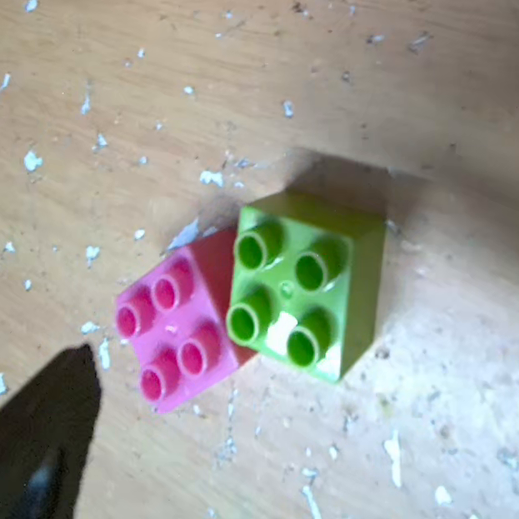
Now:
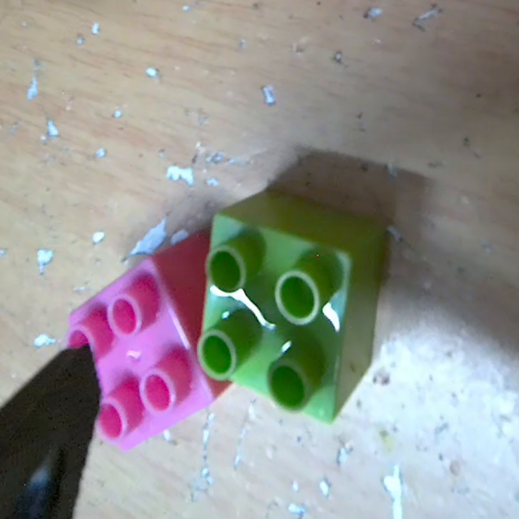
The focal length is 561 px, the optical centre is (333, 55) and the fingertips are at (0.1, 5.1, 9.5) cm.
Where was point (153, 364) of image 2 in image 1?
[188, 335]
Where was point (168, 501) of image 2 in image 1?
[197, 469]
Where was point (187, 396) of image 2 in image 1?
[216, 363]
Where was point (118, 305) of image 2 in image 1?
[160, 285]
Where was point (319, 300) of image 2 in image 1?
[327, 276]
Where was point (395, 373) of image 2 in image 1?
[394, 349]
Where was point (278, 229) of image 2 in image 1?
[295, 219]
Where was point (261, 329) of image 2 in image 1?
[279, 302]
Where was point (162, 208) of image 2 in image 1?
[196, 208]
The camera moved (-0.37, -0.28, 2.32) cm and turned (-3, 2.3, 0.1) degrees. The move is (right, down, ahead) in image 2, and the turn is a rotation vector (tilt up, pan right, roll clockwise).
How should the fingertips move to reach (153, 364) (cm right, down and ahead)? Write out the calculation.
Match in image 1: (188, 335)
Lens distortion: small
Without the rotation = (188, 335) rotated by (3, -2.3, -0.1) degrees = (168, 302)
Shift in y = 302 - 364 = -62 px
Pixels from centre = 302 - 55 = 247 px
Depth = (focal length * move down - pixels from centre * move ahead) / shift = (561 * (-0.28) - 247 * 2.32) / (-62) = (-157.08 - 573.04) / (-62) = -730.12 / (-62) = 11.8 cm
Right of the camera ~ -3.8 cm
Down from the camera ~ 6.1 cm
Offset = (right, down, depth) - fingertips = (-3.8, 6.1, 11.8) - (0.1, 5.1, 9.5) = (-3.9, 1.0, 2.3) cm
Between the fingers? no
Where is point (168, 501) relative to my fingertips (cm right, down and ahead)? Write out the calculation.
Match in image 1: (197, 469)
Lens distortion: small
Without the rotation = (197, 469) rotated by (3, -2.3, -0.1) degrees = (179, 429)
Shift in y = 429 - 501 = -72 px
Pixels from centre = 429 - 55 = 374 px
Depth = (focal length * move down - pixels from centre * move ahead) / shift = (561 * (-0.28) - 374 * 2.32) / (-72) = (-157.08 - 867.68) / (-72) = -1024.76 / (-72) = 14.2 cm
Right of the camera ~ -4.2 cm
Down from the camera ~ 10.5 cm
Offset = (right, down, depth) - fingertips = (-4.2, 10.5, 14.2) - (0.1, 5.1, 9.5) = (-4.3, 5.4, 4.7) cm
Between the fingers? no
